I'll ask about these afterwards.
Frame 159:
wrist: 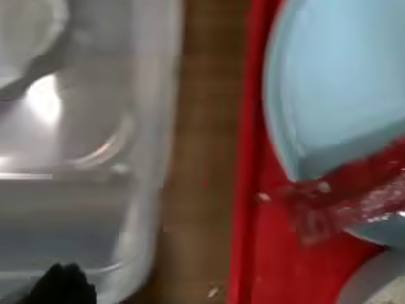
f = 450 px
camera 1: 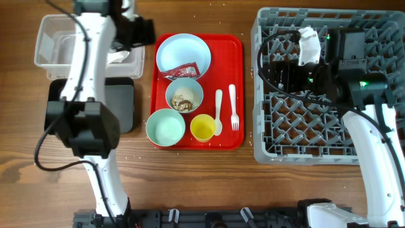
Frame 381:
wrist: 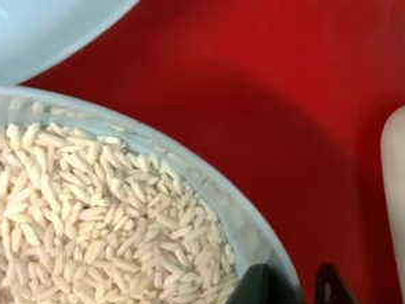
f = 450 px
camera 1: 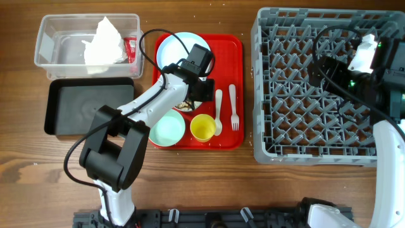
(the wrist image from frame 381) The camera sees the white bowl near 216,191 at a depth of 12.0 cm.
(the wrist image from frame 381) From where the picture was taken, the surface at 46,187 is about 11.9 cm away.
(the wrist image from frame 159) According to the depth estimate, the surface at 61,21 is 22.8 cm from the camera.
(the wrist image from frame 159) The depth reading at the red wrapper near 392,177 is 22.0 cm.
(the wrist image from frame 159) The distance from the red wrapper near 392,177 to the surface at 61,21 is 18.0 cm.
